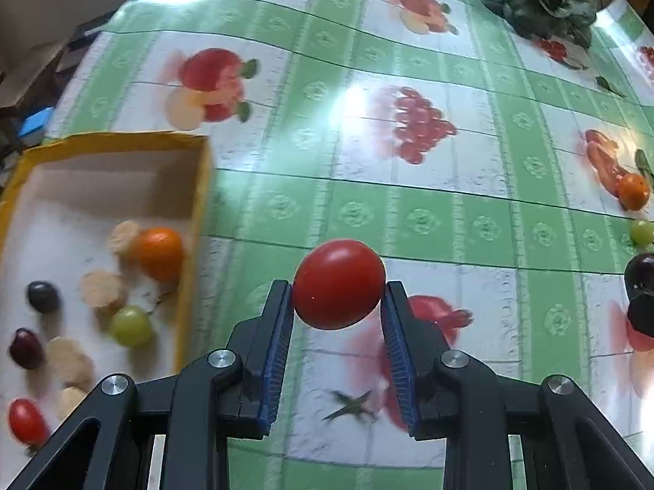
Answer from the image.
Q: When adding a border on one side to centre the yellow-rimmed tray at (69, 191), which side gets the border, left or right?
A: left
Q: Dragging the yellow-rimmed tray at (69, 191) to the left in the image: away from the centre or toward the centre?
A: away from the centre
